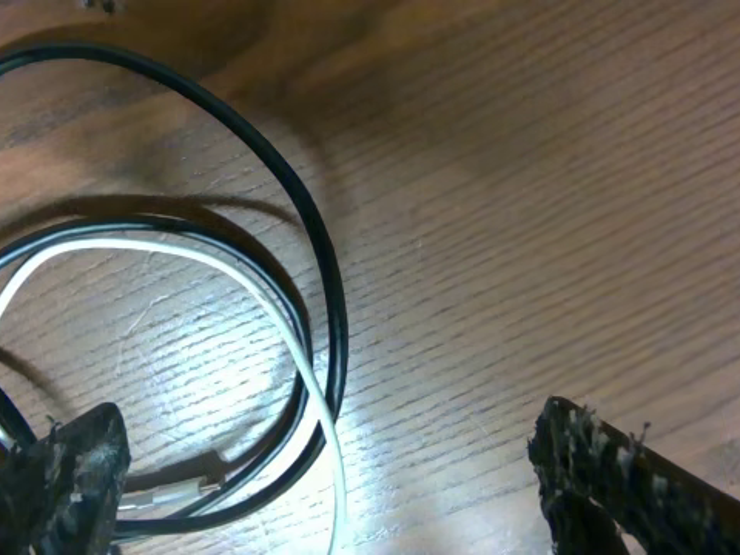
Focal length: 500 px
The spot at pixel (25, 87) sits 12.5 centimeters from the camera.
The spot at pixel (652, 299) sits 18.0 centimeters from the camera.
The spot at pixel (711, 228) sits 17.5 centimeters from the camera.
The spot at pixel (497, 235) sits 16.3 centimeters from the camera.
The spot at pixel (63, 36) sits 12.3 centimeters from the camera.
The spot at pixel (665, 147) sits 16.3 centimeters from the camera.
